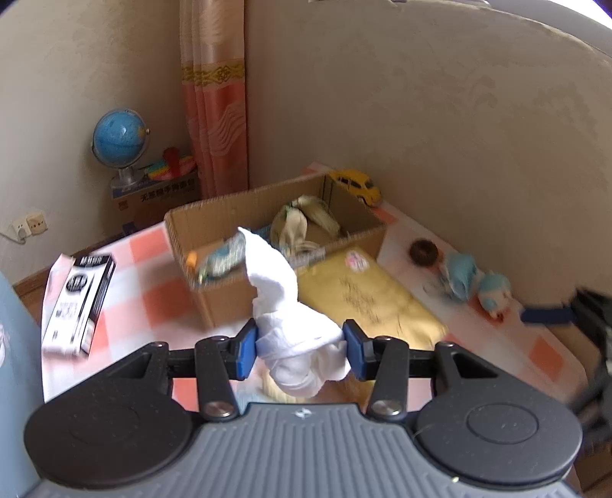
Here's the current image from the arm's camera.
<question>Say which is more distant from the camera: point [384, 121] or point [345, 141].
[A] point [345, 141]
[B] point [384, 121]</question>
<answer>A</answer>
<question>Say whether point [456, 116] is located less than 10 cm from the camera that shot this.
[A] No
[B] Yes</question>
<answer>A</answer>
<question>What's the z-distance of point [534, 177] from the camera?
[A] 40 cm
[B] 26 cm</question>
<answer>B</answer>
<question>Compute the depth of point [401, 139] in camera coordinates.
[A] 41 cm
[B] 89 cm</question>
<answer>A</answer>
